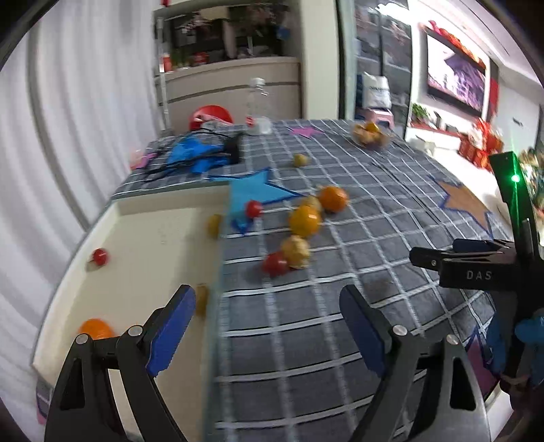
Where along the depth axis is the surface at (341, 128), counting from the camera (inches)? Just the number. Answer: 21.9
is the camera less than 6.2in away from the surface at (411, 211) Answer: No
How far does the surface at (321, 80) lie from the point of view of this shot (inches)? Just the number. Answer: 47.8
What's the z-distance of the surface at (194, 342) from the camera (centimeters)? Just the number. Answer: 14.7
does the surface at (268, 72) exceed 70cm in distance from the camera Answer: Yes
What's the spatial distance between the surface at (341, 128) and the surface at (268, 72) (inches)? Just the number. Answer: 44.8
